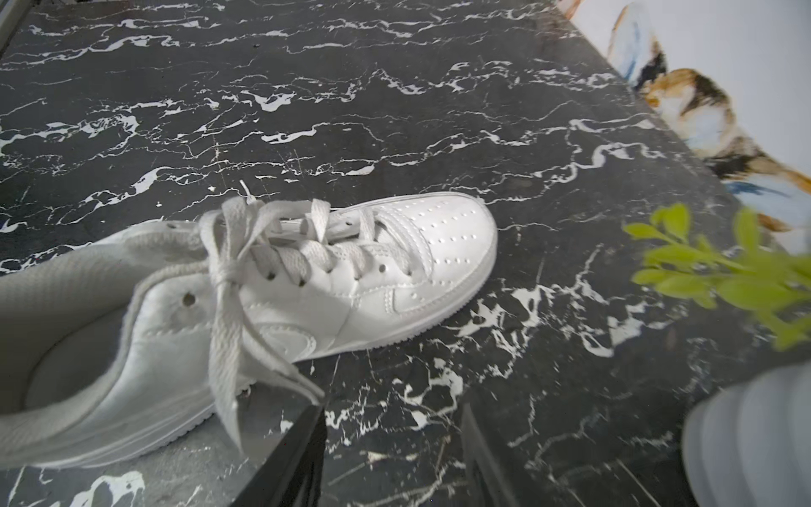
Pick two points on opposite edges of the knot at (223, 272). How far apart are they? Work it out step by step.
True size ~ 1.1 cm
Endpoints: (210, 274), (241, 271)
Apparent size = sqrt((241 - 210)**2 + (274 - 271)**2) = 31 px
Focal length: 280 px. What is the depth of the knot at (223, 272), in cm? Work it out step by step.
Distance from the camera = focal length * true size / apparent size = 280 * 1.1 / 31 = 9.9 cm
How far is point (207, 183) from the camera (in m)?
0.253
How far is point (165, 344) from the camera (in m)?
0.099
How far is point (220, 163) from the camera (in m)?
0.264
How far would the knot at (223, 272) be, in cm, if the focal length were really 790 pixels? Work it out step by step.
Distance from the camera = focal length * true size / apparent size = 790 * 1.1 / 31 = 28.0 cm
